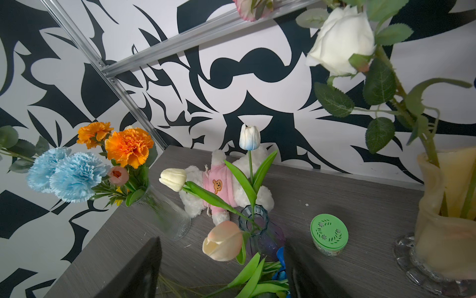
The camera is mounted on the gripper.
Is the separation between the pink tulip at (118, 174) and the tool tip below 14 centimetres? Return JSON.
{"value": false}
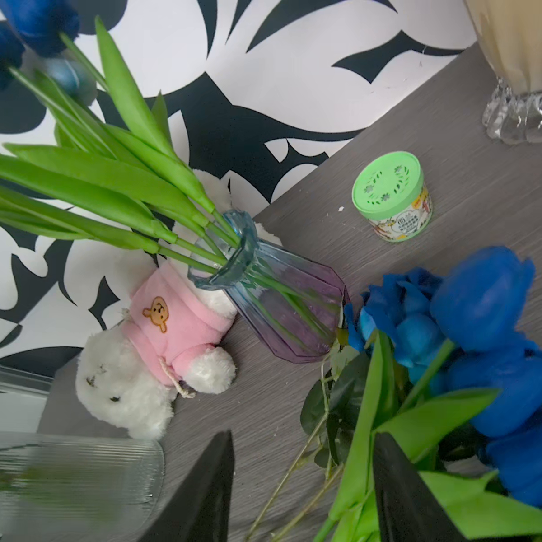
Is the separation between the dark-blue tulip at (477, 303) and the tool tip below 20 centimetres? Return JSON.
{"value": true}
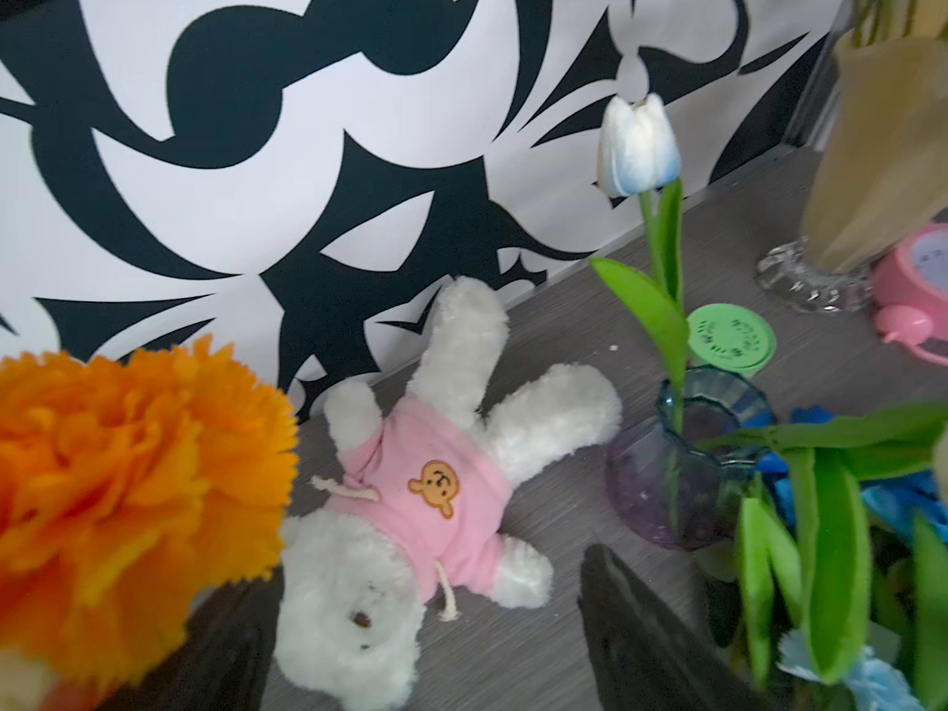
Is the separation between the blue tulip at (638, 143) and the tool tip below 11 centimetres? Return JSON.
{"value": false}
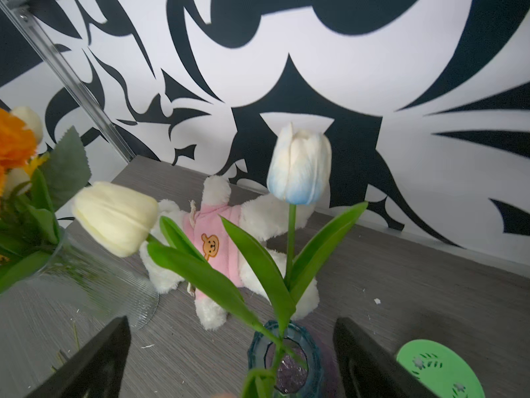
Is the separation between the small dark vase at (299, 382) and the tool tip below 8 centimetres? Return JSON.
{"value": false}
